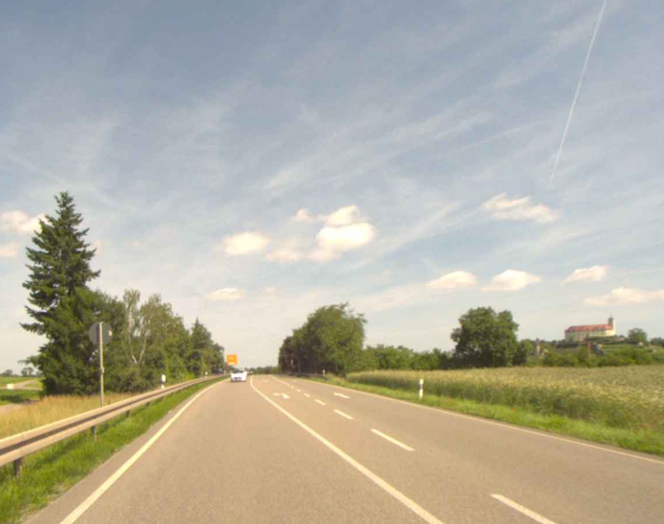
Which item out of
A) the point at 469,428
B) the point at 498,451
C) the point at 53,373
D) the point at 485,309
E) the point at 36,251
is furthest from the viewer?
the point at 485,309

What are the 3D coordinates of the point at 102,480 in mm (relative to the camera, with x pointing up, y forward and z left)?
(-3209, 7015, 3449)

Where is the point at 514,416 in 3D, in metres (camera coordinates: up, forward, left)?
(-4.75, 16.67, -5.42)

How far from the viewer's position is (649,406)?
47.5 feet

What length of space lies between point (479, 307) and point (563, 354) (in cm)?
1266

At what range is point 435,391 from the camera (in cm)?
2734

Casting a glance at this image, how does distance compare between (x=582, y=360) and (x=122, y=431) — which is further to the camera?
(x=582, y=360)

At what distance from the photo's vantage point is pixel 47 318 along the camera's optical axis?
1826 inches

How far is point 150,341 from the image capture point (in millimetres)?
56906

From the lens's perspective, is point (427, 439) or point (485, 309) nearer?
point (427, 439)

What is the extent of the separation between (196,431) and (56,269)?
151ft

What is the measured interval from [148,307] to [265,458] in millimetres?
53468

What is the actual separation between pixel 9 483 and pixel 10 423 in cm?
1693

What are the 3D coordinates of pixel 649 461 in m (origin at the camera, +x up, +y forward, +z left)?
(-3.48, 9.67, -5.36)

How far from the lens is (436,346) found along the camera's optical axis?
2951 inches

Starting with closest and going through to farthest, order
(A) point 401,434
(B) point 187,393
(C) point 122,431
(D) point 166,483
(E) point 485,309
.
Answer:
1. (D) point 166,483
2. (C) point 122,431
3. (A) point 401,434
4. (B) point 187,393
5. (E) point 485,309

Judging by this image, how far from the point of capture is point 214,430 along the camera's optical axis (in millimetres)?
13014

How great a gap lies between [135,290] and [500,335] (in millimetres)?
45422

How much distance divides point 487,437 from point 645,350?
73.5 meters

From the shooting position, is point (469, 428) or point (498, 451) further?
point (469, 428)

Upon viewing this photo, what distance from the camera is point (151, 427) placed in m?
13.3

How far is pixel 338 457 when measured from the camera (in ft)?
29.6

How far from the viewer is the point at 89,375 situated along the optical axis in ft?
140
